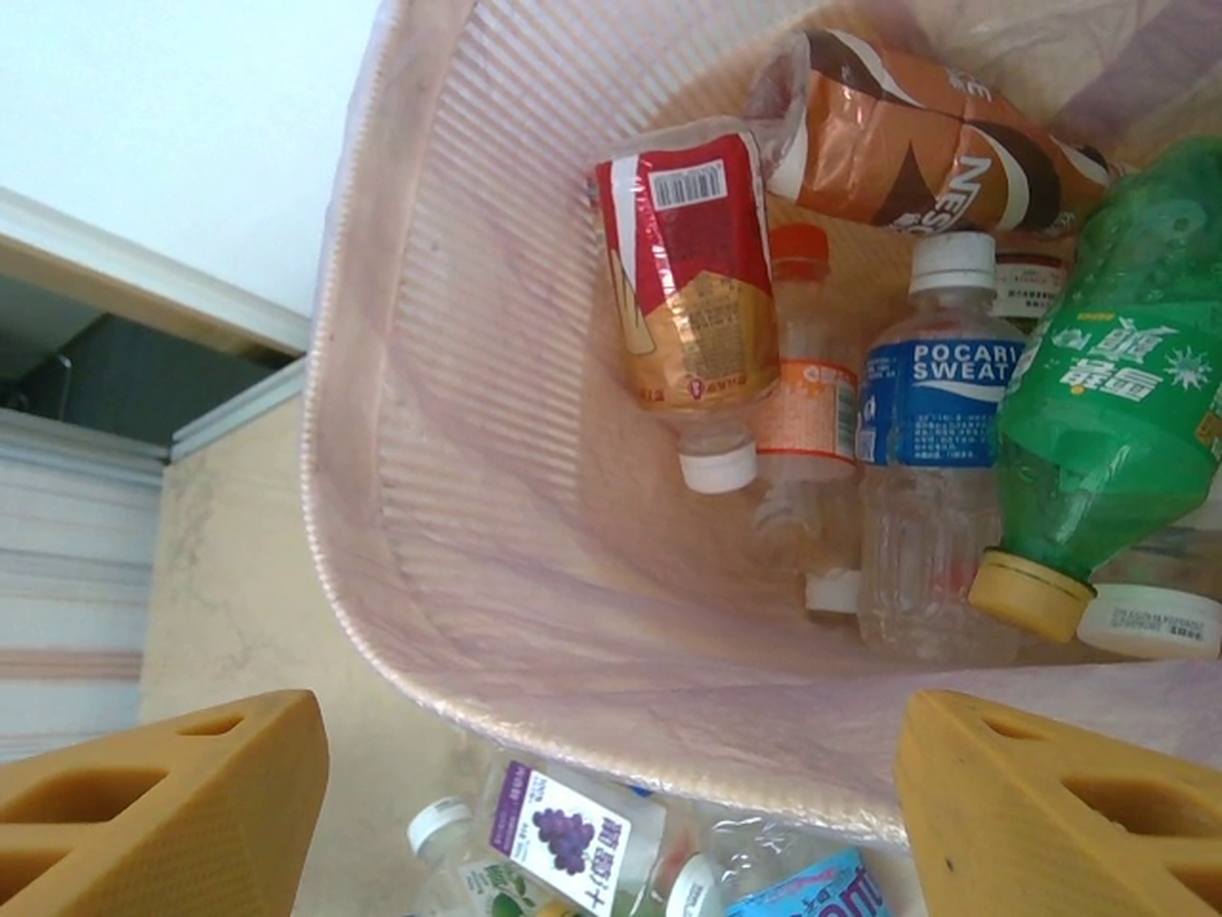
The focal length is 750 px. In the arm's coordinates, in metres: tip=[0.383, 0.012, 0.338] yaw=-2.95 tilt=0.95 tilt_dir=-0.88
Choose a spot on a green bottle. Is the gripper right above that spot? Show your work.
Green bottle: pixel (1110, 419)
Where the gripper would land: (780, 720)
Gap right in the picture ≈ 0.062 m
Gap up in the picture ≈ 0.080 m
Picture right, in the arm's axes = (cos(yaw), sin(yaw)) = (cos(-2.95), sin(-2.95)) = (-0.982, -0.190)
Picture up, in the arm's axes = (-sin(yaw), cos(yaw)) = (0.190, -0.982)
Move = gap right × picture right + gap up × picture up = 0.062 × (-0.982, -0.190) + 0.080 × (0.190, -0.982) = (-0.046, -0.090) m
Target = tip + move = (0.383, 0.012) + (-0.046, -0.090) = (0.337, -0.078) m
Distance to move = √((-0.046)² + (-0.090)²) = 0.101 m
Lined up (within 0.02 m)? 0.101 ≥ 0.02, so no
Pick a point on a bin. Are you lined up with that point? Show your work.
Bin: pixel (520, 558)
Where the gripper would land: (780, 720)
Gap right in the picture ≈ -0.083 m
Gap up in the picture ≈ 0.041 m
Picture right, in the arm's axes = (cos(yaw), sin(yaw)) = (cos(-2.95), sin(-2.95)) = (-0.982, -0.190)
Picture up, in the arm's axes = (-sin(yaw), cos(yaw)) = (0.190, -0.982)
Move = gap right × picture right + gap up × picture up = -0.083 × (-0.982, -0.190) + 0.041 × (0.190, -0.982) = (0.089, -0.024) m
Target = tip + move = (0.383, 0.012) + (0.089, -0.024) = (0.472, -0.012) m
Distance to move = √(0.089² + (-0.024)²) = 0.092 m
Lined up (within 0.02 m)? 0.092 ≥ 0.02, so no
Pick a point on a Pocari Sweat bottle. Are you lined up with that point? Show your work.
Pocari Sweat bottle: pixel (940, 371)
Where the gripper would land: (780, 720)
Gap right in the picture ≈ 0.016 m
Gap up in the picture ≈ 0.117 m
Picture right, in the arm's axes = (cos(yaw), sin(yaw)) = (cos(-2.95), sin(-2.95)) = (-0.982, -0.190)
Picture up, in the arm's axes = (-sin(yaw), cos(yaw)) = (0.190, -0.982)
Move = gap right × picture right + gap up × picture up = 0.016 × (-0.982, -0.190) + 0.117 × (0.190, -0.982) = (0.007, -0.118) m
Target = tip + move = (0.383, 0.012) + (0.007, -0.118) = (0.390, -0.106) m
Distance to move = √(0.007² + (-0.118)²) = 0.118 m
Lined up (within 0.02 m)? 0.118 ≥ 0.02, so no
